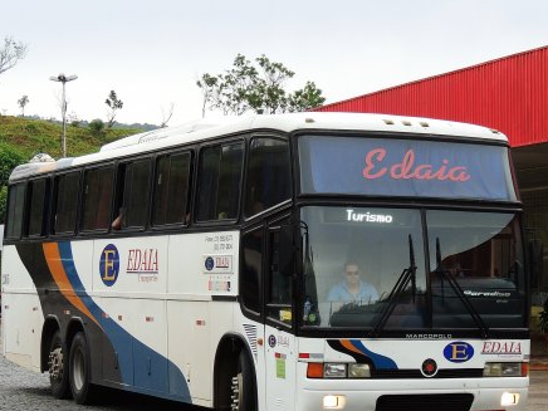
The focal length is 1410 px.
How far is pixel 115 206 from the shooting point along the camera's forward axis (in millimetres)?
17664

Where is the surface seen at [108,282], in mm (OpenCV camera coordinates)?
(-2070, 960, 17674)

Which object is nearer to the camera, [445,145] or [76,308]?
[445,145]

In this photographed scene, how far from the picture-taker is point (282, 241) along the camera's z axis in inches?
505

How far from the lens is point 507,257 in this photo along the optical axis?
13420 mm

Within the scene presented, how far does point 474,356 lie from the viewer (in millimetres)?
13094

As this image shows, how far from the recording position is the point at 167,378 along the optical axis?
52.1 ft

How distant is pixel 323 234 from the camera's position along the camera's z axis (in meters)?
12.9

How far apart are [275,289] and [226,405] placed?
196 centimetres

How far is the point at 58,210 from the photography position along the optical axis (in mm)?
19778

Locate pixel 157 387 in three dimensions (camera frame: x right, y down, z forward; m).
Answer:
(-1.33, 2.09, 16.20)

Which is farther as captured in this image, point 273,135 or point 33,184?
point 33,184

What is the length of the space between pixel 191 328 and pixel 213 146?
1985 mm

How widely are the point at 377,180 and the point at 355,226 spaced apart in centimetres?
59

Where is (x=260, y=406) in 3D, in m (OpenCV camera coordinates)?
(-0.13, 1.92, 13.46)

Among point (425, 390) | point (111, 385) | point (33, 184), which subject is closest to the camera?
point (425, 390)

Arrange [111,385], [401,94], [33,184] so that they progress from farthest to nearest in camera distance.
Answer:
[401,94] → [33,184] → [111,385]

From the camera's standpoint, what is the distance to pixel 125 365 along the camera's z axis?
17136mm

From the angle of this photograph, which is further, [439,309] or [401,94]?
[401,94]

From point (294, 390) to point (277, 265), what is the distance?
1210 millimetres

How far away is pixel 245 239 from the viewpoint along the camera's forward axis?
13.9 meters

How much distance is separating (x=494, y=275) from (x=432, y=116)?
48.2ft

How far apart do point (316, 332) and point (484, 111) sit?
46.7 feet
